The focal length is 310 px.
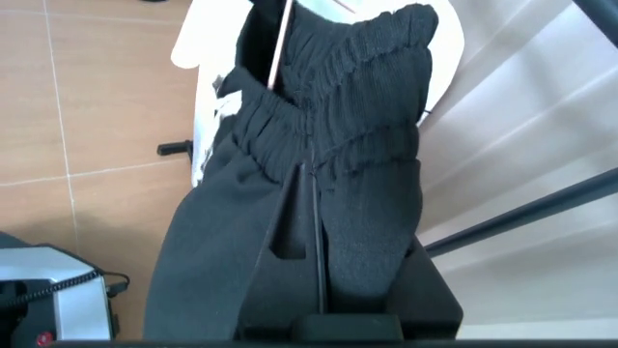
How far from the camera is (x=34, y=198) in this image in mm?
1047

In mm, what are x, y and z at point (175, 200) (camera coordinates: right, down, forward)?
(-523, 99, 1250)

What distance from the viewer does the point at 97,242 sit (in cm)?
107.7

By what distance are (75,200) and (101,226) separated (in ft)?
0.431

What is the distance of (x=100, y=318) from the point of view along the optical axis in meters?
0.798

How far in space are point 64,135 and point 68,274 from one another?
0.658 metres

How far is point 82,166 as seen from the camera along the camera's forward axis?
3.811 feet

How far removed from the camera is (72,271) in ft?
2.562

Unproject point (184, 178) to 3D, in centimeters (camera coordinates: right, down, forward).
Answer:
(-50.6, 1.1, 130.7)

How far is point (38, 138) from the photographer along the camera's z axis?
44.67 inches

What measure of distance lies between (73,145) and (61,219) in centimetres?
29.8

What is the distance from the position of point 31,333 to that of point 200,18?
82.0cm

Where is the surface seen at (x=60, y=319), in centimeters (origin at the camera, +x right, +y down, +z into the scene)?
(-60.5, 35.4, 76.1)

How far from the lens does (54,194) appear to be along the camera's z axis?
1.081 m

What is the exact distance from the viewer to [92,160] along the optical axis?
118.6 centimetres

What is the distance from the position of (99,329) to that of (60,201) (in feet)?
1.745

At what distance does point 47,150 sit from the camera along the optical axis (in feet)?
3.713

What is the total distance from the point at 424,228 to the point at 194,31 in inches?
27.70
